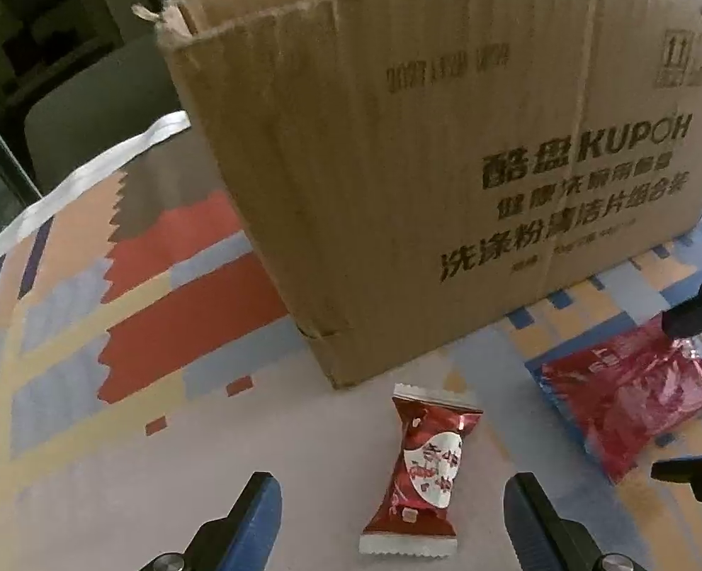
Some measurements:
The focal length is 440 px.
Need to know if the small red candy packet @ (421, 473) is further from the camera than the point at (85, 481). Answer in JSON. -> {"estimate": false}
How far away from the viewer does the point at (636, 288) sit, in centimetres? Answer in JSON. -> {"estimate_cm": 18.4}
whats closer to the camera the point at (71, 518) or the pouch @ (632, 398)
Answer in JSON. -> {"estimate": "pouch @ (632, 398)"}
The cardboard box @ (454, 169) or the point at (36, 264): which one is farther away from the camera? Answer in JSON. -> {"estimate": "point at (36, 264)"}
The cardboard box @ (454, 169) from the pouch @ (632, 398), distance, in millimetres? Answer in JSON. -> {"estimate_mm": 106}
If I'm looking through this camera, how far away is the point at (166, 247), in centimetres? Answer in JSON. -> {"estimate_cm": 29.3}
